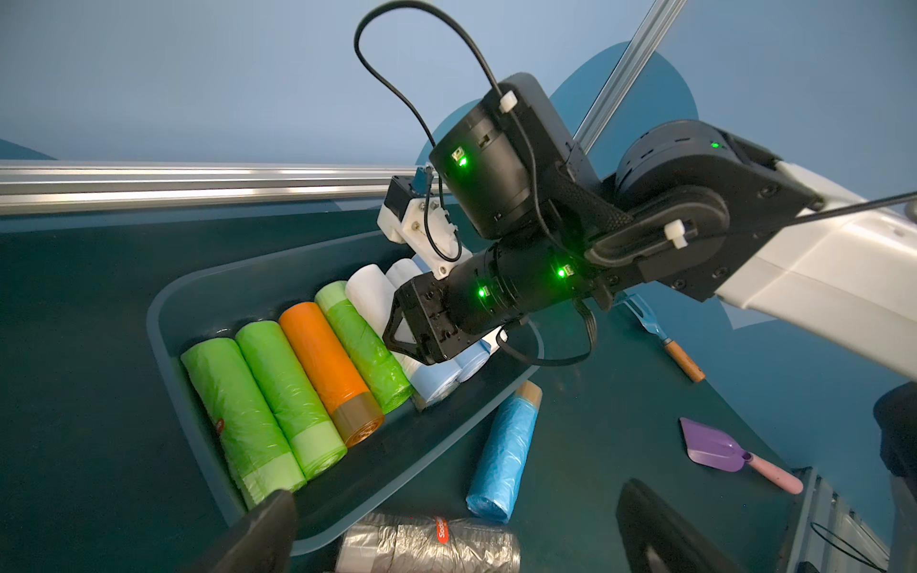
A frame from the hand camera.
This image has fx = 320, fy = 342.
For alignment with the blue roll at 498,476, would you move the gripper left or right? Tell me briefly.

Right, I think.

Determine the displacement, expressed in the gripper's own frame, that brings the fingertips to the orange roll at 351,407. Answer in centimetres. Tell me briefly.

It's 9.1 cm left, 11.8 cm down and 16.1 cm forward.

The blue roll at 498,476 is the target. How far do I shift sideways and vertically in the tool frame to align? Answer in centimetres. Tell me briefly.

It's 4.5 cm right and 18.9 cm down.

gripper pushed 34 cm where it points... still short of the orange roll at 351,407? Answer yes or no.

No

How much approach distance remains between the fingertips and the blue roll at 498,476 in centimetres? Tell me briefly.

About 14.8 cm, forward only.

